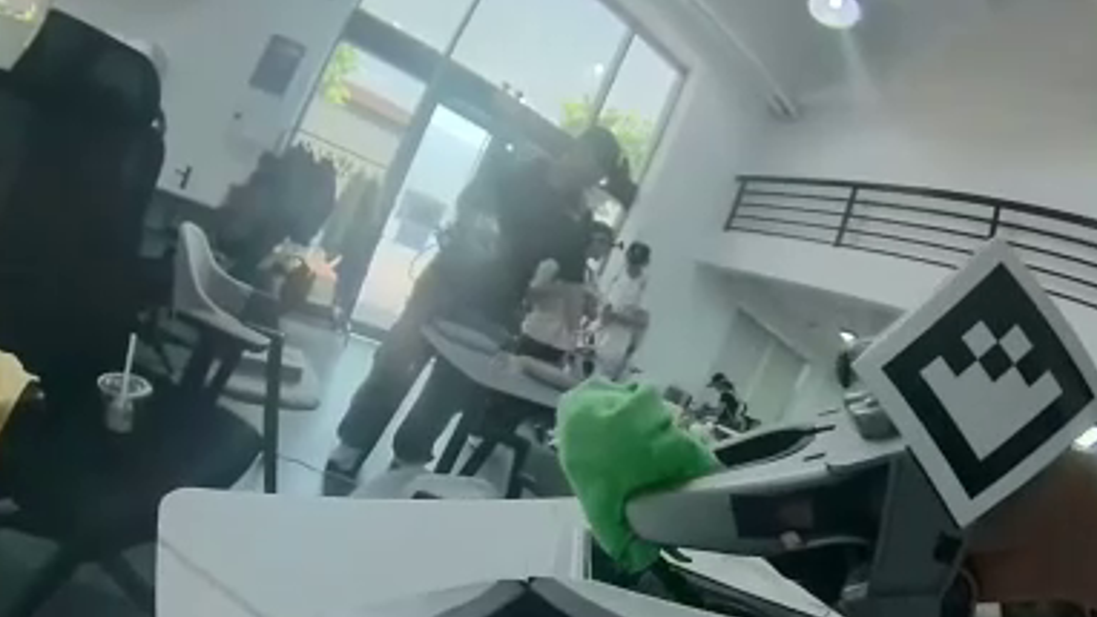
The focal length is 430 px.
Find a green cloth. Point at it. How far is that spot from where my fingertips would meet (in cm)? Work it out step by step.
Where the fingertips would meet: pixel (554, 558), depth: about 11.0 cm
Green cloth: pixel (624, 446), depth: about 19.9 cm
Forward = object depth - fingertip depth = 19.9 - 11.0 = 8.9 cm
Right of the fingertips: about 3.9 cm
Down from the fingertips: about -1.2 cm
Total distance = sqrt(forward^2 + right^2 + down^2) = sqrt(8.9^2 + 3.9^2 + (-1.2)^2) = 9.8 cm
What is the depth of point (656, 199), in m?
4.486
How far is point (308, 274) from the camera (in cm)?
311.2
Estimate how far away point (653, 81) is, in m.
4.271
